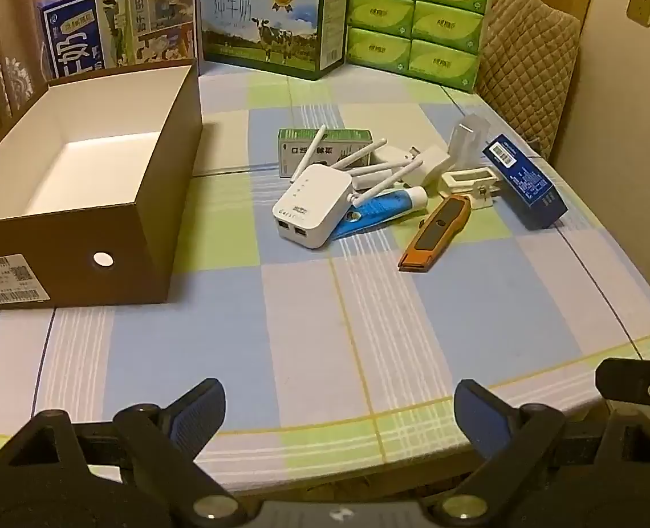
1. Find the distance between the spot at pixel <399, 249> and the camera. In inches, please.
17.6 in.
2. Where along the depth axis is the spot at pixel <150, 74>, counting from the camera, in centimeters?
I'd estimate 53.1 cm.
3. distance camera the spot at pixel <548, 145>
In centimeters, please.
Approximately 105.5 cm.
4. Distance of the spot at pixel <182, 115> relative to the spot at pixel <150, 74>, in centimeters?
That's roughly 14.3 cm.
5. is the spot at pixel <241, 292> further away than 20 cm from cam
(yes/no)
Yes.
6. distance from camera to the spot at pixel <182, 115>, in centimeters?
I'd estimate 46.3 cm.
